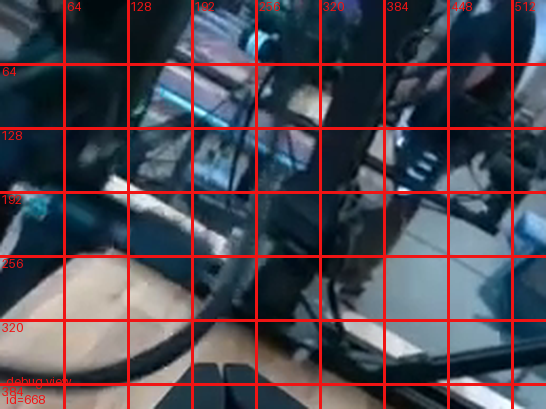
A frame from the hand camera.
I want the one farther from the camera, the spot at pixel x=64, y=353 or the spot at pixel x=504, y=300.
It would be the spot at pixel x=504, y=300.
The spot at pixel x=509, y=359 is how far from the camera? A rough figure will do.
That's 68 centimeters.
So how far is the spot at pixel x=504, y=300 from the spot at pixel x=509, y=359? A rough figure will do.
Around 244 centimeters.
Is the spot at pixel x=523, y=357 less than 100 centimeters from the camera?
yep
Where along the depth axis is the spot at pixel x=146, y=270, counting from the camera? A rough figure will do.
Somewhere near 70 centimeters.
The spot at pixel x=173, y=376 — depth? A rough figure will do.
The spot at pixel x=173, y=376 sits about 56 centimeters away.
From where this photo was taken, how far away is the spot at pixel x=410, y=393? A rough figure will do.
Estimated at 72 centimeters.
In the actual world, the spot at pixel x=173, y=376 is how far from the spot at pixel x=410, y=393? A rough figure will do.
I get 28 centimeters.
